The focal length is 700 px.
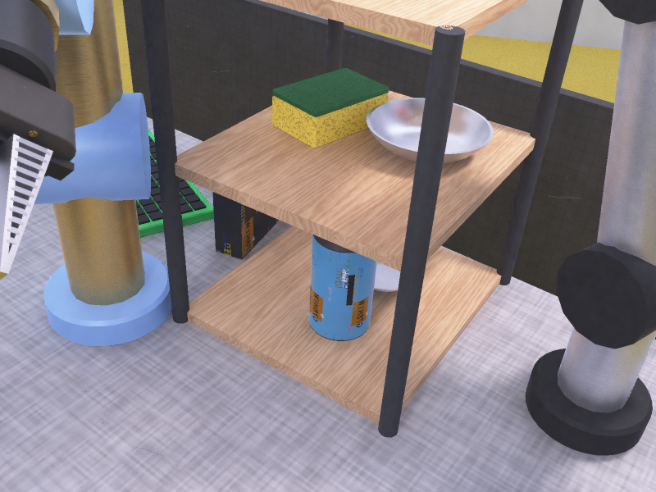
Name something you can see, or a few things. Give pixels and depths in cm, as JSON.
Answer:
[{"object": "bowl", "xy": [407, 126], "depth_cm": 72.2}, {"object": "sponge", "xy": [326, 106], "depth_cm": 67.3}, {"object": "can", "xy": [339, 291], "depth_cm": 68.5}]

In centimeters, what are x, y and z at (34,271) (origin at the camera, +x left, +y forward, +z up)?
(34.4, 81.7, -2.9)

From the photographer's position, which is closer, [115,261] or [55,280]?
[115,261]

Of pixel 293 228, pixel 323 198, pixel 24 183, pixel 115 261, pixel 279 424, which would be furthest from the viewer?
pixel 293 228

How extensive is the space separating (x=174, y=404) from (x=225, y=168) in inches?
9.04

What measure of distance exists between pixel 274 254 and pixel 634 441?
1.435 feet

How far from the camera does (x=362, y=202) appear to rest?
608 mm

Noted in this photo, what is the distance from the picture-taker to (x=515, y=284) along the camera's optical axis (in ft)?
2.768

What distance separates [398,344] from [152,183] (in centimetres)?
51.2

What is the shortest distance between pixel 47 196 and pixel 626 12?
0.497 metres

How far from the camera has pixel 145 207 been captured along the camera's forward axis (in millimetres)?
908

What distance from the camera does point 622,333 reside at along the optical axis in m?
0.558

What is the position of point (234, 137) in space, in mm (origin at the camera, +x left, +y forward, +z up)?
(93, 697, 109)

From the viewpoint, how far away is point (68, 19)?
0.443 m

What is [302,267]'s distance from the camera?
828 millimetres

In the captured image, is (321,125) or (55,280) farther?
(55,280)

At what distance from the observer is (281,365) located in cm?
70.1

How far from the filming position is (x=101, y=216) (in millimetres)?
662
